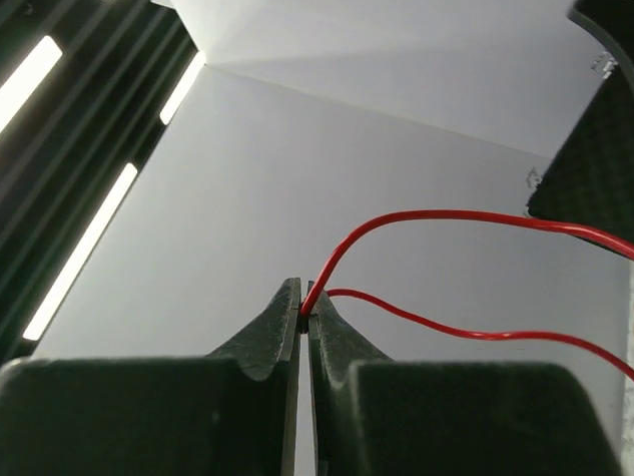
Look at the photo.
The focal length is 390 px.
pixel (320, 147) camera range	83.6cm.
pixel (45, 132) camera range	166.5cm.
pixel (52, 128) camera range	169.3cm.
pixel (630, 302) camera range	69.9cm.
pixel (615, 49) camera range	17.5cm.
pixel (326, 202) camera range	78.6cm.
